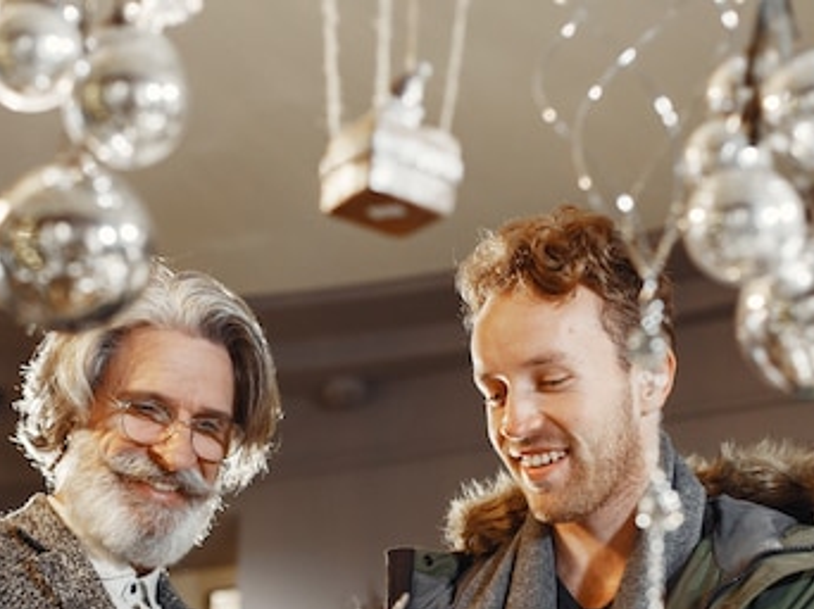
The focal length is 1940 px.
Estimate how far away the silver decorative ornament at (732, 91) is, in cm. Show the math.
Edge pixels: (771, 48), (713, 112)
True size ≈ 4.7 cm
Size in the image = sqrt((771 - 713)^2 + (112 - 48)^2) = 86 px
Depth = focal length * true size / size in the image = 1940 * 4.7 / 86 = 106.0 cm
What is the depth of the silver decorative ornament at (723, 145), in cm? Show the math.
Edge pixels: (677, 172), (764, 149)
True size ≈ 4.7 cm
Size in the image = sqrt((764 - 677)^2 + (172 - 149)^2) = 90 px
Depth = focal length * true size / size in the image = 1940 * 4.7 / 90 = 101.3 cm
